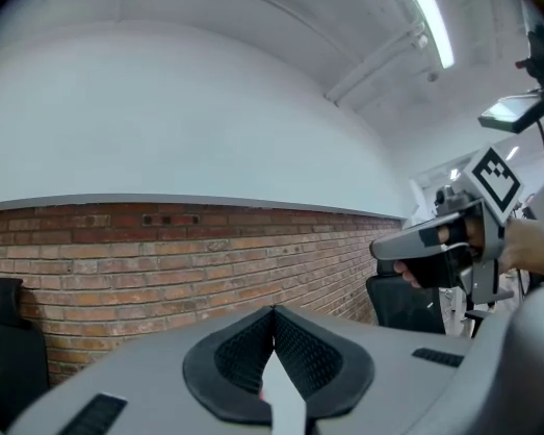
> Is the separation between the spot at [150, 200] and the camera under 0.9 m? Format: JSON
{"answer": true}
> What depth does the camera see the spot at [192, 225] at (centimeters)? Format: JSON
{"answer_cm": 60.8}
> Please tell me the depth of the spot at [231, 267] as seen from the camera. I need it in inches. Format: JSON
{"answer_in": 25.3}
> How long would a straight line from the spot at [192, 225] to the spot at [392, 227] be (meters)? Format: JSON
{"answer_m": 2.448}
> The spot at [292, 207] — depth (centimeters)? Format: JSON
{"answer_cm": 82.4}
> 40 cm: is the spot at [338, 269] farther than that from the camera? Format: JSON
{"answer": true}
